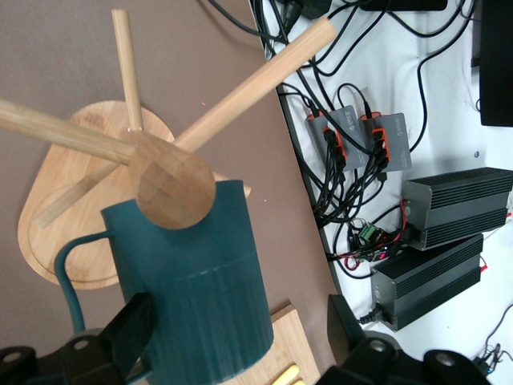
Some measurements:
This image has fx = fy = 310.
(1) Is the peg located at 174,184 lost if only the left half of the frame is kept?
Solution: No.
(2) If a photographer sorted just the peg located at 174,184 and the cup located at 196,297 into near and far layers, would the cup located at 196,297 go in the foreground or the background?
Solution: The background.
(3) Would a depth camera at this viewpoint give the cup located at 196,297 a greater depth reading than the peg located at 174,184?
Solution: Yes.
